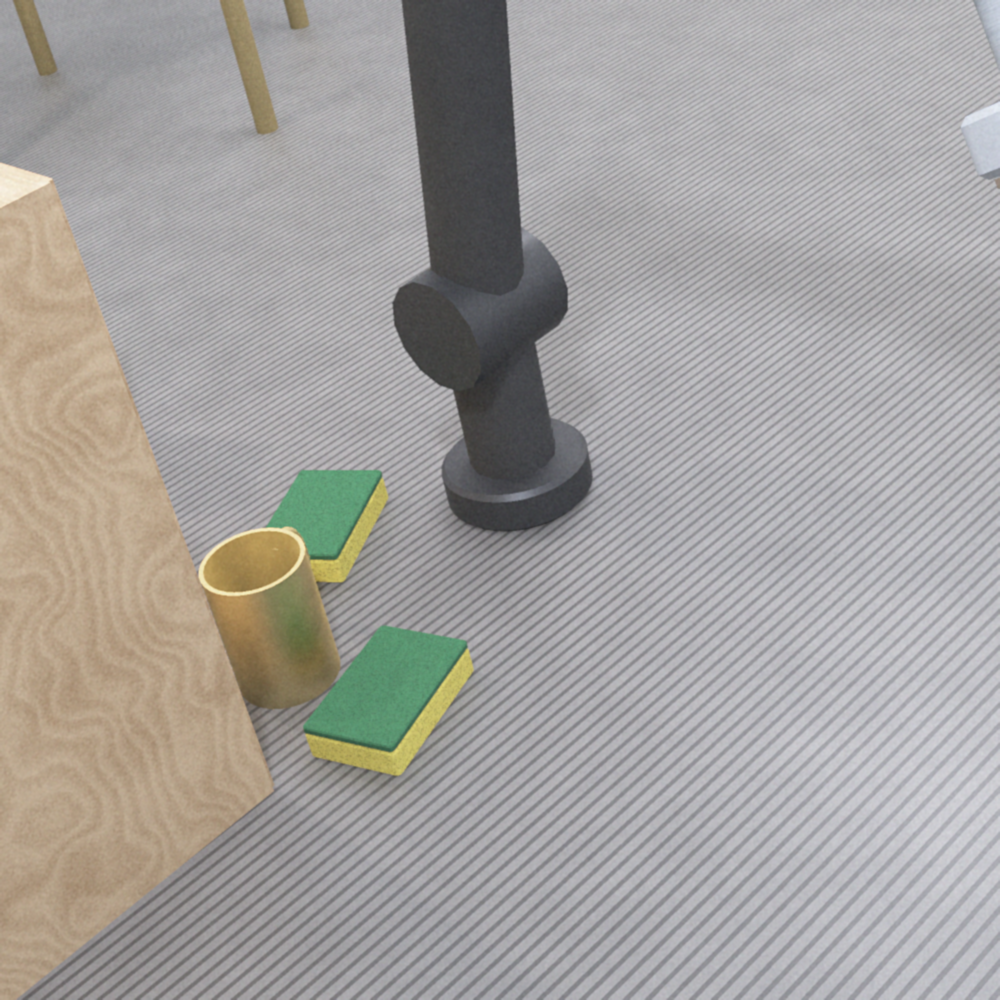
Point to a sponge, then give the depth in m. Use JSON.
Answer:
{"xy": [332, 516], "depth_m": 1.312}

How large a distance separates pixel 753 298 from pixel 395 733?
0.62 m

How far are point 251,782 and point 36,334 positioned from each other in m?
0.35

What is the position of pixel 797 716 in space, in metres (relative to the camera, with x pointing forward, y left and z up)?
(1.076, -0.191, -0.139)

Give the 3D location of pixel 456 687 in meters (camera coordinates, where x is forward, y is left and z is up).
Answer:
(1.150, 0.030, -0.129)

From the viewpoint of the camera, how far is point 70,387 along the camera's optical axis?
2.973 ft

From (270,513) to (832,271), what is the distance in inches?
22.21

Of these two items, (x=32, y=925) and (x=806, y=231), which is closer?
(x=32, y=925)

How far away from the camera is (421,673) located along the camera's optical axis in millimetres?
1137

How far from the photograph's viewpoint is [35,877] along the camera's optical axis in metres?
0.99

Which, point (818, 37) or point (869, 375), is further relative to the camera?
point (818, 37)

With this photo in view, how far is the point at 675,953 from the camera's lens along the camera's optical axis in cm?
94.1

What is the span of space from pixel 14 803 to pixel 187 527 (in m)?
0.46

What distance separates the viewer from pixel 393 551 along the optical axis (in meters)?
1.31

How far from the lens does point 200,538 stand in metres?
1.37

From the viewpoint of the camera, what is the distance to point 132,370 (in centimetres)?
163.6

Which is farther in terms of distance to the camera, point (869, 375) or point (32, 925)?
point (869, 375)

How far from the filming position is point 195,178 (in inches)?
79.12
